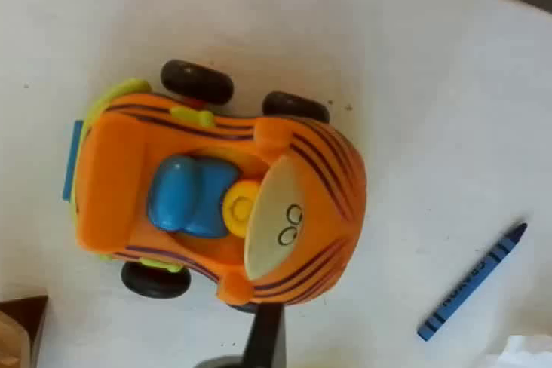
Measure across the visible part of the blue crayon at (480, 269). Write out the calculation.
Physical size ≈ 8.5 cm
Edge pixels: (420, 337), (525, 221)
Size in the image = √((525 − 420)² + (337 − 221)²) = 156 px
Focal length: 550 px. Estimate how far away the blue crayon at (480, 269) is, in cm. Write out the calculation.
Distance = focal length × physical size ÷ size in the image = 550 × 8.5 ÷ 156 = 30.0 cm
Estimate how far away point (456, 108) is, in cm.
27.4
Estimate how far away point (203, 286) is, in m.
0.26
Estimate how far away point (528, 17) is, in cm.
27.0
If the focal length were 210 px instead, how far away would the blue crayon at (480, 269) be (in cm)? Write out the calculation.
Distance = focal length × physical size ÷ size in the image = 210 × 8.5 ÷ 156 = 11.4 cm
